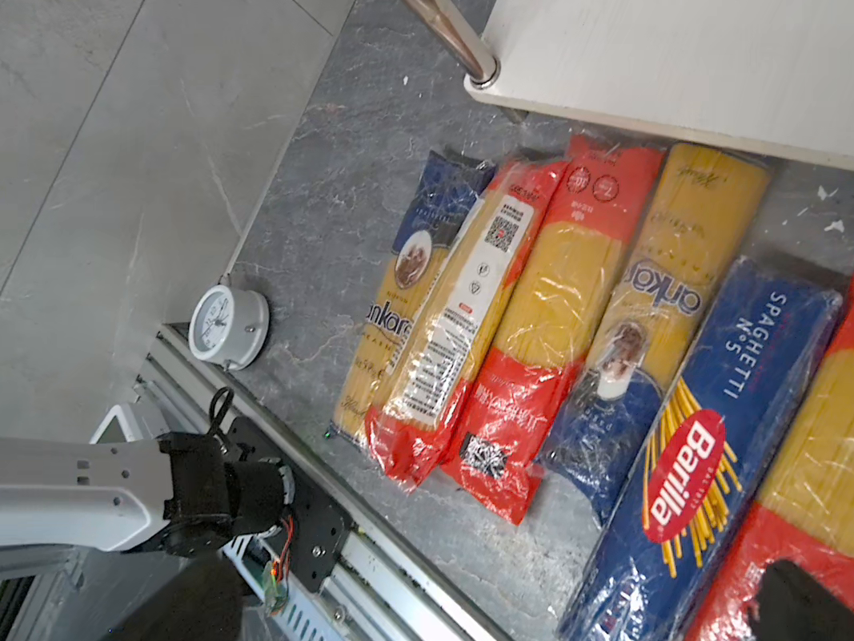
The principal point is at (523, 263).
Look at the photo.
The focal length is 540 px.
Output the position of the white label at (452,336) relative to the camera: x, y, z in cm, axes x right, y up, z backward.
-3.7, -4.8, -44.4

